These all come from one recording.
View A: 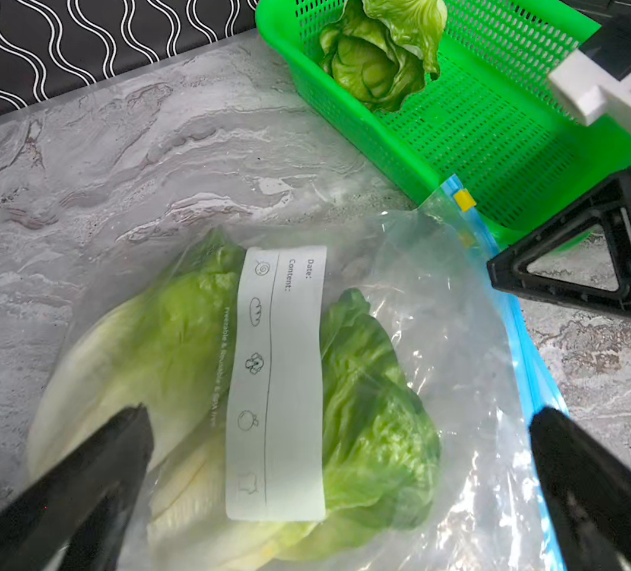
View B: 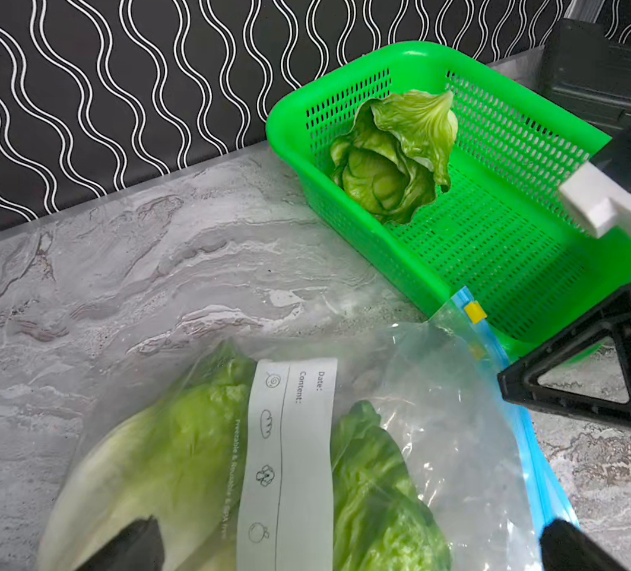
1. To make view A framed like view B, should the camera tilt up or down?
Up.
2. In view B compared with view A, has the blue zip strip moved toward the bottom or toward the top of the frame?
Toward the bottom.
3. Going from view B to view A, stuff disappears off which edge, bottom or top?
Top.
